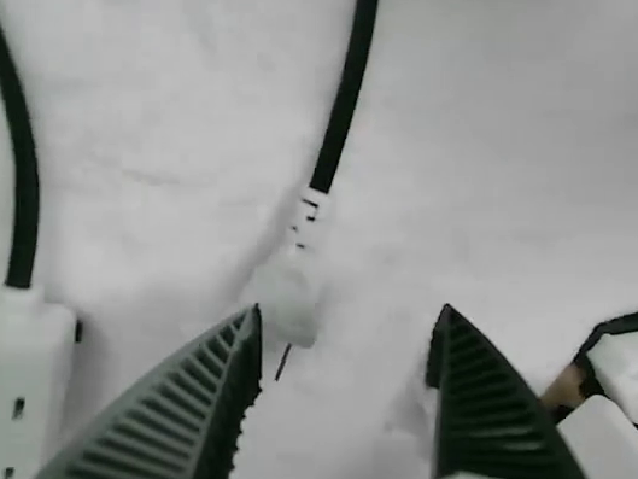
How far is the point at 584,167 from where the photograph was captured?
6.25 inches

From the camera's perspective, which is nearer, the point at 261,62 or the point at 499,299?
the point at 261,62

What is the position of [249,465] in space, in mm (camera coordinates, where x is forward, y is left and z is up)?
(200, 25, -81)

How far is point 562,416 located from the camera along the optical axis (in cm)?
21.4

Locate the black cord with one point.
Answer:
(346,70)

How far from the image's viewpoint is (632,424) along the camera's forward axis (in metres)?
0.19

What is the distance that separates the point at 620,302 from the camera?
19.7 centimetres

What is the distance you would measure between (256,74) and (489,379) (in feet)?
0.26

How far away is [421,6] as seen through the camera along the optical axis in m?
0.12

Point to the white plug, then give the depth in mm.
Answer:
[293, 302], 159 mm

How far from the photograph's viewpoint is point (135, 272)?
146 mm

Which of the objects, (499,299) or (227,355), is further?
(499,299)

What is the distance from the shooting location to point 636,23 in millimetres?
135

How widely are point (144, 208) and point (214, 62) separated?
42 mm

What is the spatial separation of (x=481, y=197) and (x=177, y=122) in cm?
8.6

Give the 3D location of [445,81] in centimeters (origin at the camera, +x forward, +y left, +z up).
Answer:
(13.1, -3.0, 3.8)

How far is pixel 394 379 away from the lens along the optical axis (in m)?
0.19

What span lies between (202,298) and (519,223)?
0.313 ft
